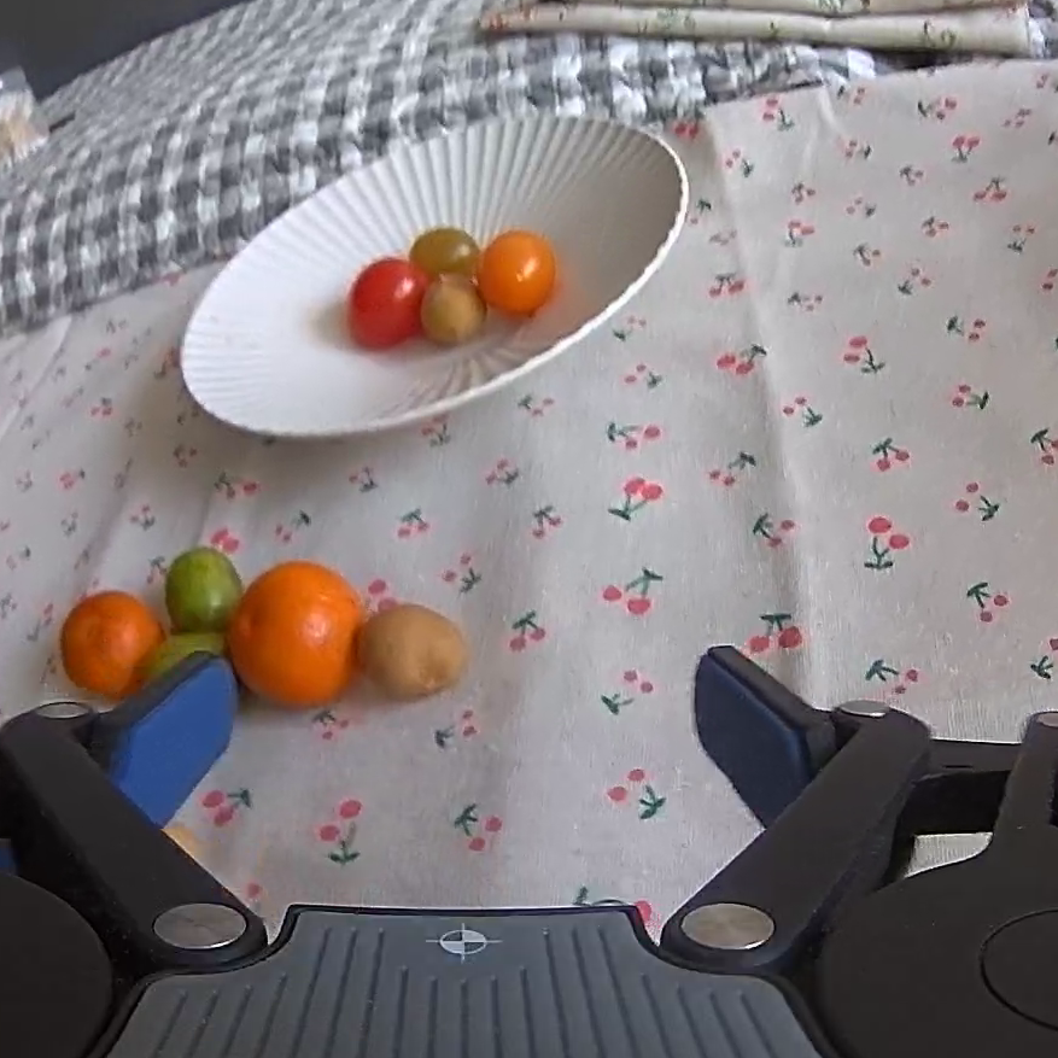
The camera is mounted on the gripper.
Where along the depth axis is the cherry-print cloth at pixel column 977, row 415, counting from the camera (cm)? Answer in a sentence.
Along the camera's viewing axis, the cherry-print cloth at pixel column 977, row 415 is 24.1 centimeters out.
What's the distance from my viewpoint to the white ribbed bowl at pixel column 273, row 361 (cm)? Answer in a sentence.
The white ribbed bowl at pixel column 273, row 361 is at a depth of 36.6 centimeters.
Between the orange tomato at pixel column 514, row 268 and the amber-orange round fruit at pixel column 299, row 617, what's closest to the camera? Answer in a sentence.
Checking the orange tomato at pixel column 514, row 268 against the amber-orange round fruit at pixel column 299, row 617, the one with less depth is the amber-orange round fruit.
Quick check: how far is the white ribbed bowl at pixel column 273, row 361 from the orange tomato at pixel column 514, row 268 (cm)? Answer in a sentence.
The straight-line distance between the white ribbed bowl at pixel column 273, row 361 and the orange tomato at pixel column 514, row 268 is 10.7 centimeters.
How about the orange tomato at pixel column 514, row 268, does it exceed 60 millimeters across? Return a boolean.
false
